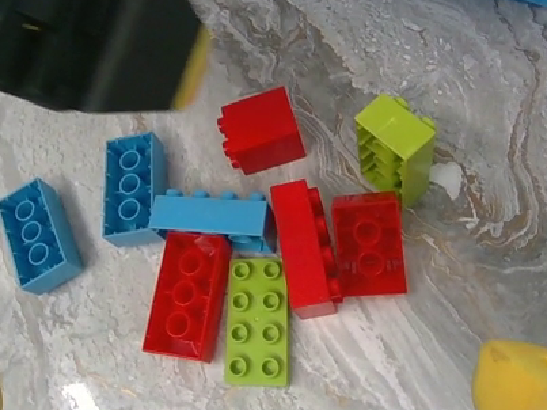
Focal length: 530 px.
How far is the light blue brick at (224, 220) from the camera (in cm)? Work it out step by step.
Real span ≈ 6.6 cm
Edge pixels: (151, 217), (273, 223)
Span in pixels = √((273 − 151)² + (223 − 217)²) = 122 px
Depth = focal length × real span / span in pixels = 530 × 6.6 / 122 = 28.7 cm
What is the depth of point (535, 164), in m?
0.275
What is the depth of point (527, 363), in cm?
7.9
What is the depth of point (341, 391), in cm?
25.4
